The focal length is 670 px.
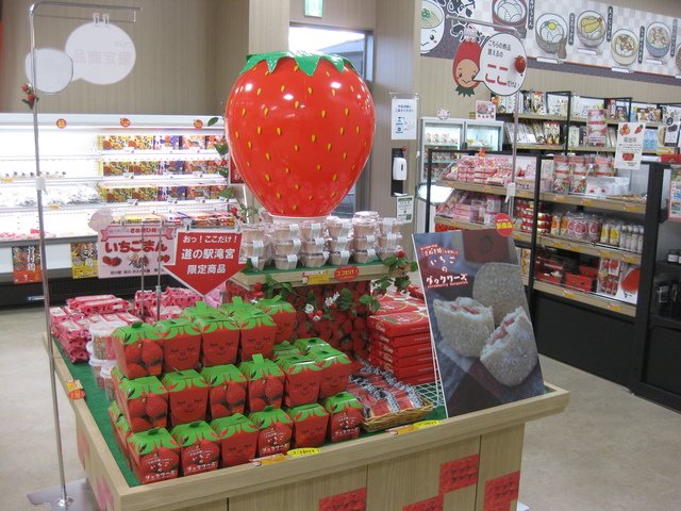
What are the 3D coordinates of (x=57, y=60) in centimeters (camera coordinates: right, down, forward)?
(-110, -76, 259)

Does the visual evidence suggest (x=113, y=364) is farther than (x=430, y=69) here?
No

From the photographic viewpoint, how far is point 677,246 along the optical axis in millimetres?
4645

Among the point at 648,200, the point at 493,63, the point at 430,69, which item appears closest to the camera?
the point at 493,63

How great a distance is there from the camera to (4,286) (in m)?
6.32

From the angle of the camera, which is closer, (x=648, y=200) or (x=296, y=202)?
(x=296, y=202)

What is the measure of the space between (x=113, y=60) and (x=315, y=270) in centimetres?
115

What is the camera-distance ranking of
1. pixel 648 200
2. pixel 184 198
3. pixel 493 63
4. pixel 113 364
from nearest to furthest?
pixel 113 364, pixel 493 63, pixel 648 200, pixel 184 198

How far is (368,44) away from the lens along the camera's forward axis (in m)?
9.62

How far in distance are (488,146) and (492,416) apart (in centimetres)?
827

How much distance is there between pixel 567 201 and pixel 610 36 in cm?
837

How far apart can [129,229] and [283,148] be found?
0.77 meters

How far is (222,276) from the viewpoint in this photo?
2.30 meters

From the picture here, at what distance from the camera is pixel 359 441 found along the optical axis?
6.67 feet

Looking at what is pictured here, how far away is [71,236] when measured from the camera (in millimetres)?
6586

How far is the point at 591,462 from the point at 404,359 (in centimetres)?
183

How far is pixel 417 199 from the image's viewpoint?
340 inches

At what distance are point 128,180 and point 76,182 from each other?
0.52 meters

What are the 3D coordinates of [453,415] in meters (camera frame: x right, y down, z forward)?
(0.38, 0.54, 2.24)

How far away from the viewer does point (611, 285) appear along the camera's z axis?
16.5 ft

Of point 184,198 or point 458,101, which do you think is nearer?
point 184,198

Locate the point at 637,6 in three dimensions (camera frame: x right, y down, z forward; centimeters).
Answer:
(560, -468, 1253)

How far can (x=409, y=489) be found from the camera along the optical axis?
2.27 metres
